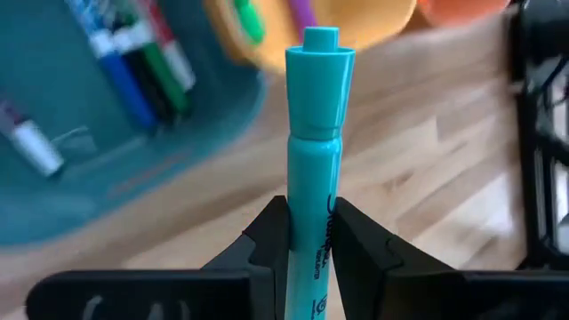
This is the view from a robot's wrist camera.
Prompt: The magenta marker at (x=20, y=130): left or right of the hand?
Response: Left.

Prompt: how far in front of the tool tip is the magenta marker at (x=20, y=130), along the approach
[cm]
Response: 6.3 centimetres.

